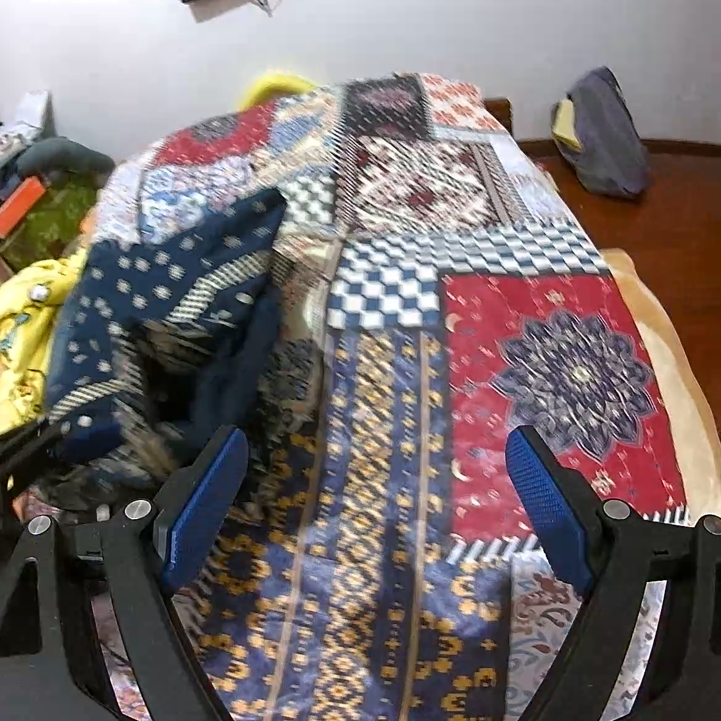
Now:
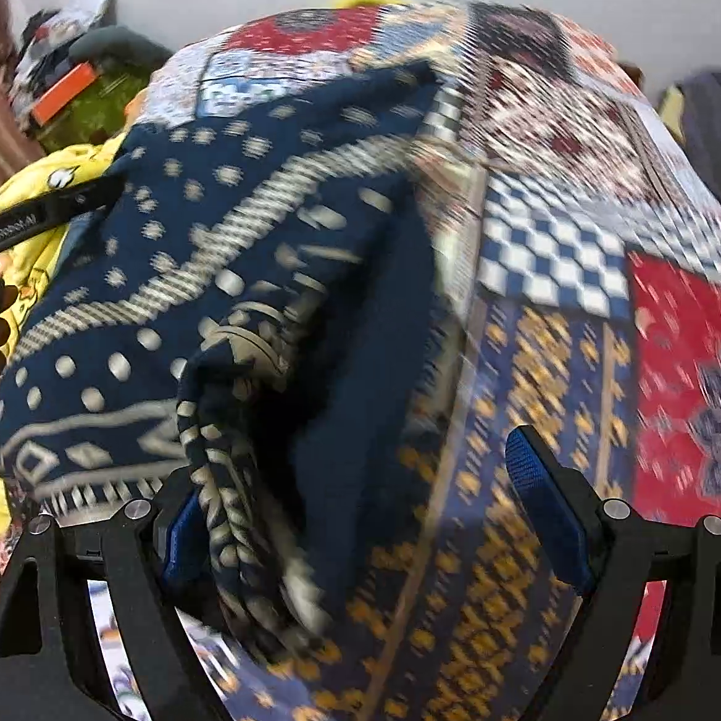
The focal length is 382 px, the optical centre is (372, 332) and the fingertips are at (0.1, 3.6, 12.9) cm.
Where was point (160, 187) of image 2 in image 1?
[116, 299]
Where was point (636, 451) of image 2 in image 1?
[450, 409]
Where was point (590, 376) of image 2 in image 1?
[410, 368]
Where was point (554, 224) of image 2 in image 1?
[383, 272]
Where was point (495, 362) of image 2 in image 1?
[343, 372]
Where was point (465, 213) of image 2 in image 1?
[320, 281]
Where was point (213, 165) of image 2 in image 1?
[151, 285]
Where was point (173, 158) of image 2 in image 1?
[123, 279]
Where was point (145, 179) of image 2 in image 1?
[103, 293]
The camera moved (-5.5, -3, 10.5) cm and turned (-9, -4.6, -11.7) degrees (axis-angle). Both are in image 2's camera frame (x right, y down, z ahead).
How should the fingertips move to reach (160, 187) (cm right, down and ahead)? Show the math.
In image 1: (116, 299)
Lens distortion: too large to triangulate
Depth ~ 16.4 cm
Right of the camera ~ -10.9 cm
Down from the camera ~ -7.4 cm
Offset = (right, down, depth) - fingertips = (-10.9, -7.4, 16.4) - (0.1, 3.6, 12.9) = (-11.0, -11.0, 3.5) cm
Is that point where the fingertips would close? no
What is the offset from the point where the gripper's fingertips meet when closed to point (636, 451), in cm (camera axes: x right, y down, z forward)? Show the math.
In image 1: (450, 409)
Lens distortion: too large to triangulate
Depth ~ 13.1 cm
Right of the camera ~ 11.4 cm
Down from the camera ~ 5.2 cm
Offset = (right, down, depth) - fingertips = (11.4, 5.2, 13.1) - (0.1, 3.6, 12.9) = (11.3, 1.6, 0.2) cm
Is that point where the fingertips would close? no
